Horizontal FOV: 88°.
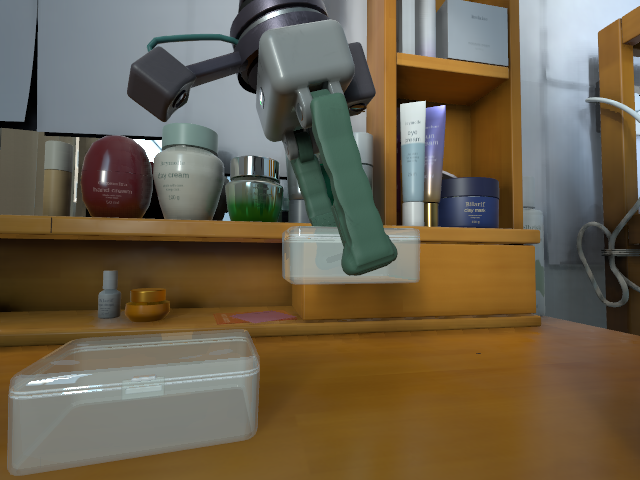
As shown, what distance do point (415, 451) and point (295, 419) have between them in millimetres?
54

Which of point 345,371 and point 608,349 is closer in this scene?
point 345,371

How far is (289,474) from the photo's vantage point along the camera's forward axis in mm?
113

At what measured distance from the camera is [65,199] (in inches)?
12.32

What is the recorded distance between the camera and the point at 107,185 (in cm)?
30.1

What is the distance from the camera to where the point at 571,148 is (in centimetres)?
52.9

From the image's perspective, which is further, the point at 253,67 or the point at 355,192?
the point at 253,67

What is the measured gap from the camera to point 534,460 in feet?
0.40

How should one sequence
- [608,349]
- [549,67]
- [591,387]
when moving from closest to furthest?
[591,387]
[608,349]
[549,67]

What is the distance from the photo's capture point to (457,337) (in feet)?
1.01

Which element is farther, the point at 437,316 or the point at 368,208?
the point at 437,316

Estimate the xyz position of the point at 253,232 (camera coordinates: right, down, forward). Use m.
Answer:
(-0.062, -0.007, 0.308)

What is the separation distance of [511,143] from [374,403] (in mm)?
359

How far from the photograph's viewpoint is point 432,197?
0.37 m

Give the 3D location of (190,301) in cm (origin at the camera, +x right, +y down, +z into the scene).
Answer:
(-15.1, 7.2, 38.7)

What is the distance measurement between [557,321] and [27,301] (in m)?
0.59

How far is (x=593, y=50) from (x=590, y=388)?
0.61 meters

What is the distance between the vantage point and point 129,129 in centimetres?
36.2

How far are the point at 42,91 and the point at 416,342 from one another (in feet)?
1.48

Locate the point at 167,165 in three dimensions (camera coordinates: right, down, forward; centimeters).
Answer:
(-14.1, -6.9, 30.6)

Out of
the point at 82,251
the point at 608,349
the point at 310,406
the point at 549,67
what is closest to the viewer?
the point at 310,406

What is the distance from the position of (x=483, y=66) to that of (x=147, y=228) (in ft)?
1.34

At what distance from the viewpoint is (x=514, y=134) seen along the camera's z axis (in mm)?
393
